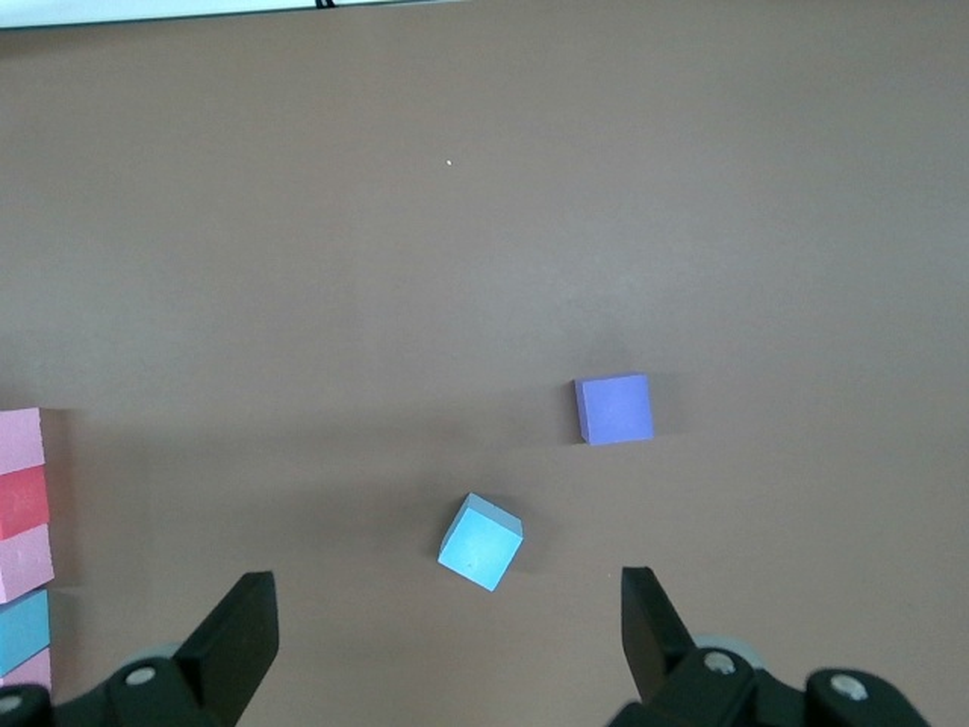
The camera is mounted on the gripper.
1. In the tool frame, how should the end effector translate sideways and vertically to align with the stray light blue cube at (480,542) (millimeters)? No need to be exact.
Shift 7 mm to the right and 148 mm down.
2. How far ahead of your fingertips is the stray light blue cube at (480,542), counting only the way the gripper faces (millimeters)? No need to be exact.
That'd be 366 mm.
